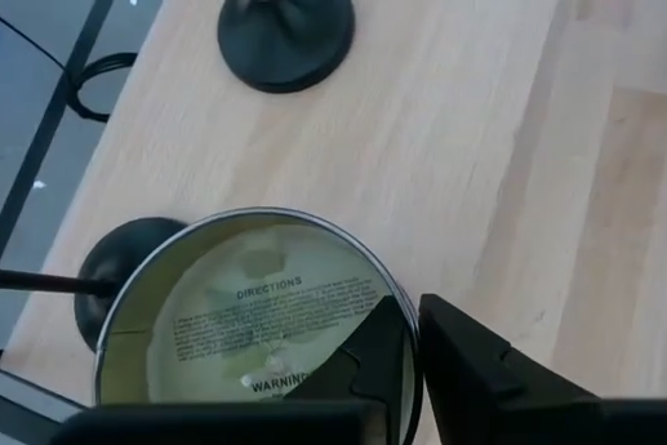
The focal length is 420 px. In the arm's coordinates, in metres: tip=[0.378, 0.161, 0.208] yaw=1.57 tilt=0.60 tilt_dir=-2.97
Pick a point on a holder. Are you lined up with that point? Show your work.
Holder: pixel (285, 38)
Going straight down, the gripper lands at: (412, 319)
Offset right in the image ≈ -0.054 m
Offset up in the image ≈ 0.127 m
Image right, in the arm's axes = (cos(yaw), sin(yaw)) = (cos(1.57), sin(1.57)) = (0.001, 1.000)
Image up, in the arm's axes = (-sin(yaw), cos(yaw)) = (-1.000, 0.001)
Move = offset right × image right + offset up × image up = -0.054 × (0.001, 1.000) + 0.127 × (-1.000, 0.001) = (-0.127, -0.054) m
Target = tip + move = (0.378, 0.161) + (-0.127, -0.054) = (0.251, 0.107) m
Distance to move = √((-0.127)² + (-0.054)²) = 0.138 m
Lined up (within 0.02 m)? 0.138 ≥ 0.02, so no
